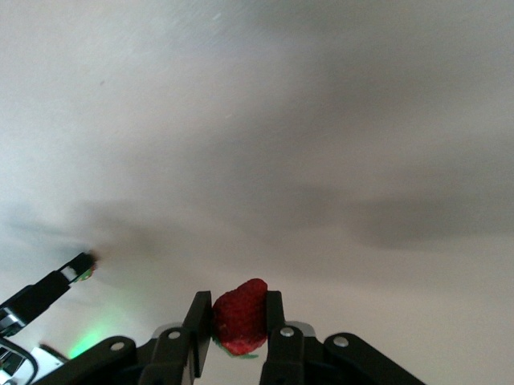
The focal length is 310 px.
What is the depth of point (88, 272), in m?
0.401
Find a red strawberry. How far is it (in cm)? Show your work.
Pixel: (239, 309)
Edges: (240, 286), (240, 354)
Apparent size = 354 − 286 = 68 px
Actual size ≈ 3.1 cm
Depth = focal length × actual size ÷ apparent size = 310 × 3.1 ÷ 68 = 14.1 cm
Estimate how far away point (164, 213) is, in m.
0.289
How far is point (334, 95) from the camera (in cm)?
16.3
